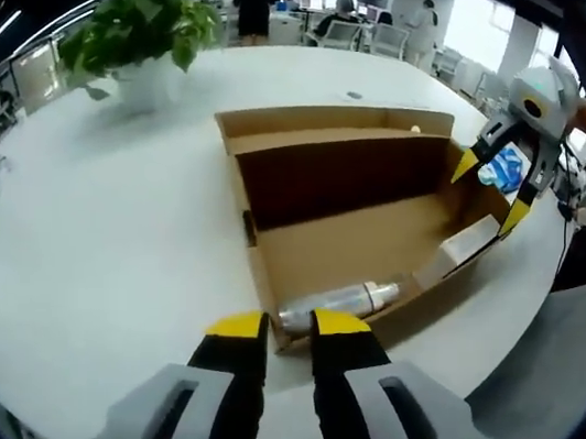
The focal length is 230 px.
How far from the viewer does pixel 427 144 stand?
255 millimetres

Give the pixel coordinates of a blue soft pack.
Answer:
(502, 166)

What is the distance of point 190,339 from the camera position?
0.173 meters

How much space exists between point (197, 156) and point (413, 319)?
34.7cm

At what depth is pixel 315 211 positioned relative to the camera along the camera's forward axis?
268mm

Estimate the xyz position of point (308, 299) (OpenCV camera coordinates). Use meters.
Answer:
(0.013, 0.064, 0.179)

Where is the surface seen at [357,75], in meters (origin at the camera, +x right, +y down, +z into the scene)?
(0.209, -0.459, 0.622)

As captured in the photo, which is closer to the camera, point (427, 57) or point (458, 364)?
point (458, 364)

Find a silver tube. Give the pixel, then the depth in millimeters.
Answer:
(338, 300), 178 millimeters

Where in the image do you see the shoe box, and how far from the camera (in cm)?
(368,243), 24.8 cm

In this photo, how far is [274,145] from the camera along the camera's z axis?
0.198m

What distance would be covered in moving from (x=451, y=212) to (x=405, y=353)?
212 millimetres

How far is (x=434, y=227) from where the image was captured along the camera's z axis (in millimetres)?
271

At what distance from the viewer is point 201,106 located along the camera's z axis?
414 millimetres

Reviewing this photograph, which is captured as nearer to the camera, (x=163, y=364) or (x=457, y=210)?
(x=163, y=364)

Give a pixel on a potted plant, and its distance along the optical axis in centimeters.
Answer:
(143,40), 24.2 centimeters

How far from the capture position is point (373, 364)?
0.224 ft

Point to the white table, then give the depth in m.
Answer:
(93,233), 0.218 m

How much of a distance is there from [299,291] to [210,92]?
1.553 ft

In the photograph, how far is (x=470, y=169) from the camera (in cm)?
21.0

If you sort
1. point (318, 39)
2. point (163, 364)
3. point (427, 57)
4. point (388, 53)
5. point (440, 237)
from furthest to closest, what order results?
point (427, 57)
point (388, 53)
point (318, 39)
point (440, 237)
point (163, 364)

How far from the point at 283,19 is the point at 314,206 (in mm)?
2992
